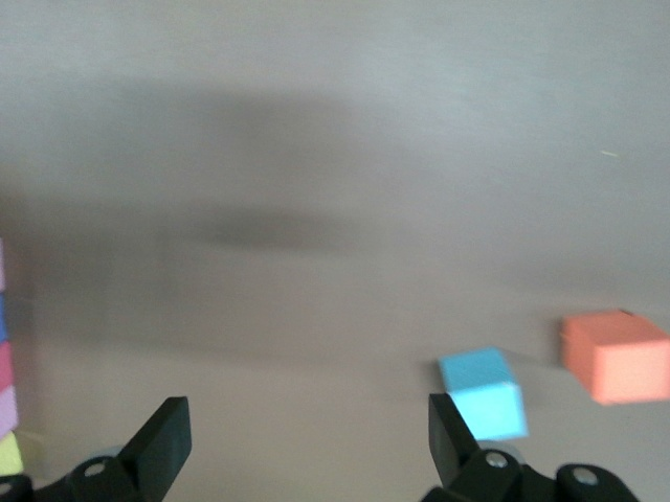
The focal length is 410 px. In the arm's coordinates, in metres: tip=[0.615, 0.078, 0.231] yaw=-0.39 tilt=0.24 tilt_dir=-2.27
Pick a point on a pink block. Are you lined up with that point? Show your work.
Pink block: pixel (615, 350)
Spot straight below the gripper: (341, 232)
Error right in the picture ≈ 0.232 m
Error up in the picture ≈ -0.084 m
Picture right, in the arm's axes = (cos(yaw), sin(yaw)) = (cos(-0.39), sin(-0.39)) = (0.925, -0.380)
Picture up, in the arm's axes = (-sin(yaw), cos(yaw)) = (0.380, 0.925)
Move = error right · picture right + error up · picture up = 0.232 · (0.925, -0.380) + (-0.084) · (0.380, 0.925) = (0.183, -0.166) m
Target = tip + move = (0.615, 0.078) + (0.183, -0.166) = (0.798, -0.088) m
Length of the move = √(0.183² + (-0.166)²) = 0.247 m
Lined up (within 0.02 m)? 0.247 ≥ 0.02, so no
